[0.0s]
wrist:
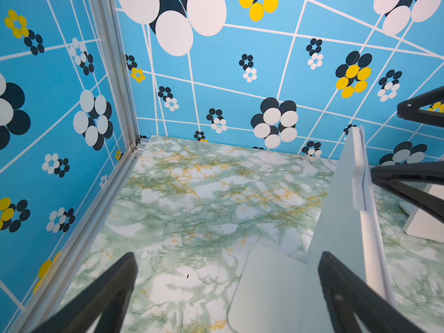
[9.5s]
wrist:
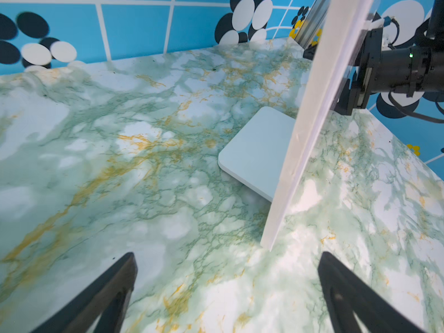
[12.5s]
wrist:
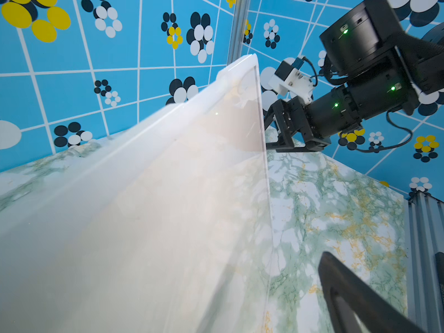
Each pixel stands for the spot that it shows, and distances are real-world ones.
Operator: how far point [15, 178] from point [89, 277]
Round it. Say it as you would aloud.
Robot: Forty-seven centimetres
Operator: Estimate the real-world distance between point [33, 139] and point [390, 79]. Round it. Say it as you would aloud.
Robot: Sixty-three centimetres
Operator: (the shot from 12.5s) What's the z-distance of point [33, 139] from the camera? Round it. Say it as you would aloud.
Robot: Forty centimetres
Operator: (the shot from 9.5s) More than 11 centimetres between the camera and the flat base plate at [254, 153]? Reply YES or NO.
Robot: YES
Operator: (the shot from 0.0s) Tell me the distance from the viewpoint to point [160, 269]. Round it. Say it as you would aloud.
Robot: Thirty-seven centimetres
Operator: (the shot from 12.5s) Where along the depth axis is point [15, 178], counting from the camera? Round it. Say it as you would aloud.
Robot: Thirty-seven centimetres
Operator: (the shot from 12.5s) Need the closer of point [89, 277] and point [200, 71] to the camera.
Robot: Point [89, 277]
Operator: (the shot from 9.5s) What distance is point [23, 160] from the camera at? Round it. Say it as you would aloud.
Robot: Eighteen centimetres
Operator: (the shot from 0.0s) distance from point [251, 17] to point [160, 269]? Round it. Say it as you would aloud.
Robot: Fifty-five centimetres
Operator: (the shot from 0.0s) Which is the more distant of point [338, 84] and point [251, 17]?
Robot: Point [338, 84]
